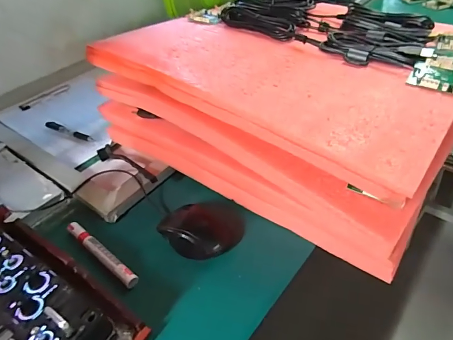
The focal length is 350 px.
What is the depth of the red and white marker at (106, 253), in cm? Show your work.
Edges: (70, 222), (135, 285)
True span across the view ≈ 11.3 cm
Span in pixels = √((135 − 70)² + (285 − 222)²) = 91 px
Depth = focal length × true span / span in pixels = 350 × 11.3 / 91 = 43.5 cm
